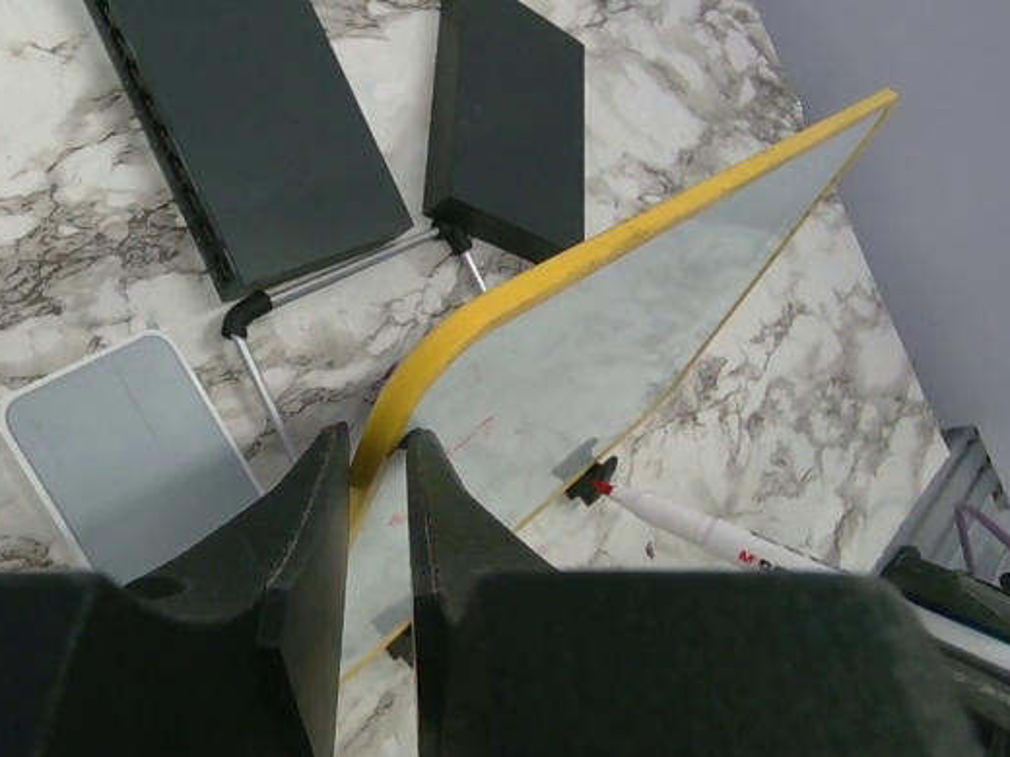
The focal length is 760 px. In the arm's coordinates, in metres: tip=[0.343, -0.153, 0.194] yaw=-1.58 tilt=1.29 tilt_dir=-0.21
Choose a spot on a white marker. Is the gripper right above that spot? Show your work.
White marker: pixel (711, 534)
Spot straight below the gripper: (145, 530)
Gap right in the image ≈ 0.103 m
Gap up in the image ≈ -0.010 m
Image right, in the arm's axes = (cos(yaw), sin(yaw)) = (cos(-1.58), sin(-1.58)) = (-0.009, -1.000)
Image up, in the arm's axes = (-sin(yaw), cos(yaw)) = (1.000, -0.009)
Move = gap right × image right + gap up × image up = 0.103 × (-0.009, -1.000) + (-0.010) × (1.000, -0.009) = (-0.011, -0.103) m
Goal = tip + move = (0.343, -0.153) + (-0.011, -0.103) = (0.332, -0.256) m
Length of the move = √((-0.011)² + (-0.103)²) = 0.104 m
Lined up (within 0.02 m)? 0.104 ≥ 0.02, so no
